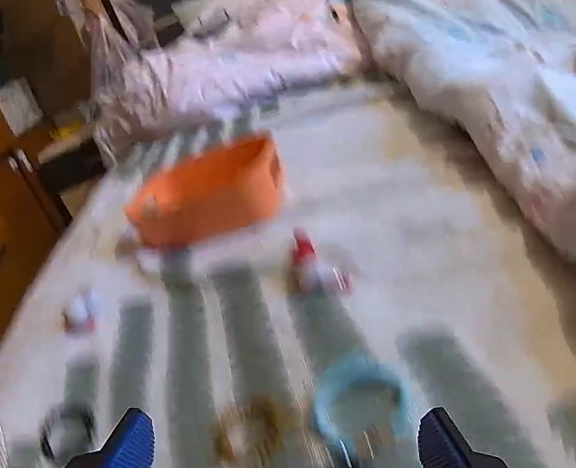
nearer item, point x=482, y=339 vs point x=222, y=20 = Point x=482, y=339.
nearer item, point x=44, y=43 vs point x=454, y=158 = Point x=454, y=158.
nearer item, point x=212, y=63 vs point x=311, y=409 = Point x=311, y=409.
